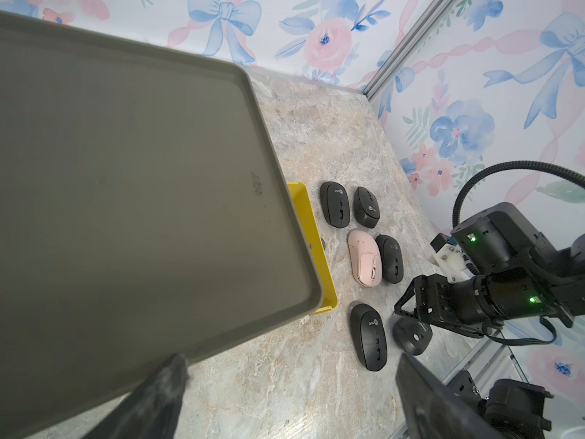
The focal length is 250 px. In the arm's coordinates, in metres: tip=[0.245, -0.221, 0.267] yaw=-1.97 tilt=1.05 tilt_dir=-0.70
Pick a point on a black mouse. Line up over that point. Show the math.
Black mouse: pixel (365, 319)
Going straight down, the gripper lands at: (252, 364)
Gap right in the picture ≈ 0.255 m
Gap up in the picture ≈ 0.067 m
Picture right, in the arm's axes = (cos(yaw), sin(yaw)) = (cos(-1.97), sin(-1.97)) = (-0.389, -0.921)
Picture up, in the arm's axes = (-sin(yaw), cos(yaw)) = (0.921, -0.389)
Move = gap right × picture right + gap up × picture up = 0.255 × (-0.389, -0.921) + 0.067 × (0.921, -0.389) = (-0.037, -0.261) m
Target = tip + move = (0.245, -0.221) + (-0.037, -0.261) = (0.208, -0.482) m
Distance to move = √((-0.037)² + (-0.261)²) = 0.264 m
Lined up before moving (within 0.02 m)? 0.264 ≥ 0.02, so no
